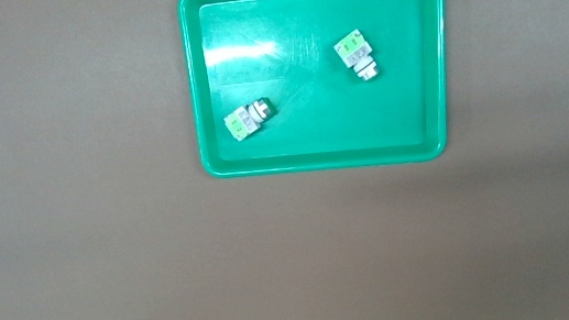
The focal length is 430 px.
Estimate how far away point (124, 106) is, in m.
0.601
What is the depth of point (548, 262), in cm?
64.2
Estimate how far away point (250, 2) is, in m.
0.562
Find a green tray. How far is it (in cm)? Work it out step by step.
Position in the image: (260, 36)
Opposite edges: (191, 83), (443, 58)
Size in pixels = √((443 − 191)² + (83 − 58)²) = 253 px
Physical size ≈ 33.3 cm
Depth = focal length × physical size ÷ size in pixels = 430 × 33.3 ÷ 253 = 56.6 cm
